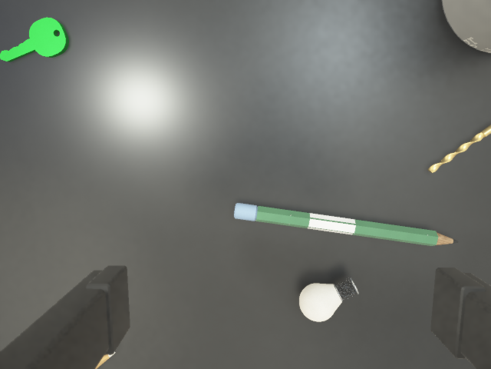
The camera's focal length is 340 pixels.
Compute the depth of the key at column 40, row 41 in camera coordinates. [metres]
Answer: ~0.210 metres
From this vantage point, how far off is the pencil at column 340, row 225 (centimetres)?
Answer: ~21.6 centimetres
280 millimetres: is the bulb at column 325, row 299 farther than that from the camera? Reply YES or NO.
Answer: NO
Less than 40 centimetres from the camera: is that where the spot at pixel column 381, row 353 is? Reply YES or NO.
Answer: YES
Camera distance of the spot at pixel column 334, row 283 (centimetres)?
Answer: ~23.3 centimetres
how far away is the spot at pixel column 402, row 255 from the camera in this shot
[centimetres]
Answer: ~22.8 centimetres
